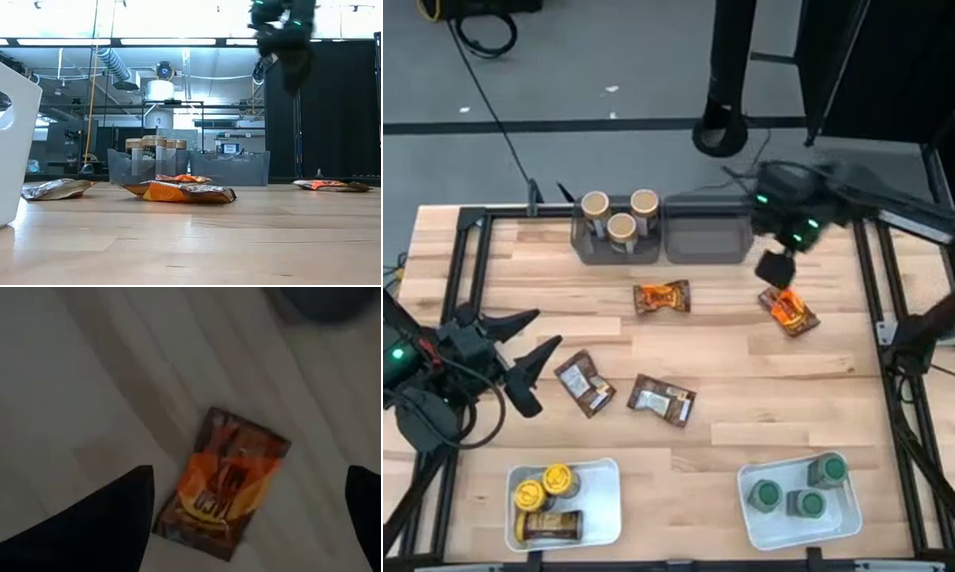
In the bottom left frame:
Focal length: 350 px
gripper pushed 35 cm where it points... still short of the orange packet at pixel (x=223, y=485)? no
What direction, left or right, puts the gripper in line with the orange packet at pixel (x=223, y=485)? left
